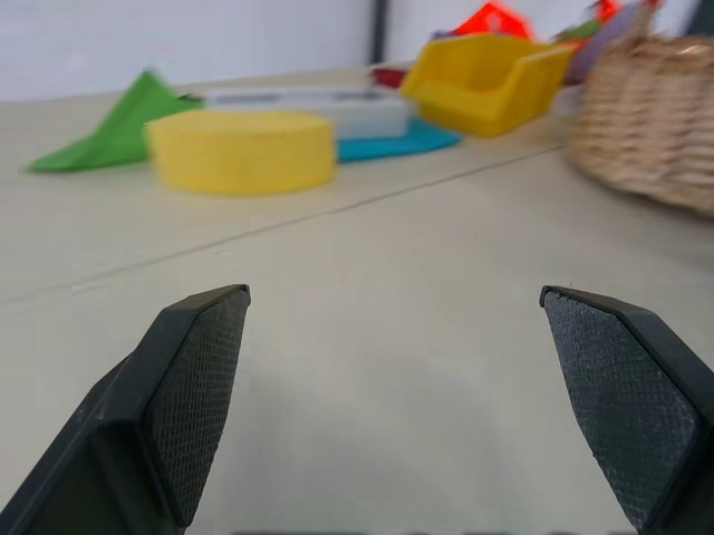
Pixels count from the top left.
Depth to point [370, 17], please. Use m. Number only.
0.907
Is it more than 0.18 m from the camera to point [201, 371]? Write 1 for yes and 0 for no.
0
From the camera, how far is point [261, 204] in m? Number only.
0.316
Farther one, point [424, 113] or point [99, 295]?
point [424, 113]
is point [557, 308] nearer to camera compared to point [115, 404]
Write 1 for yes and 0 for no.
0
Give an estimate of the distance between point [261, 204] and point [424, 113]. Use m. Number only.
0.253
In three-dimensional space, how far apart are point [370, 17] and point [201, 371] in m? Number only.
0.997
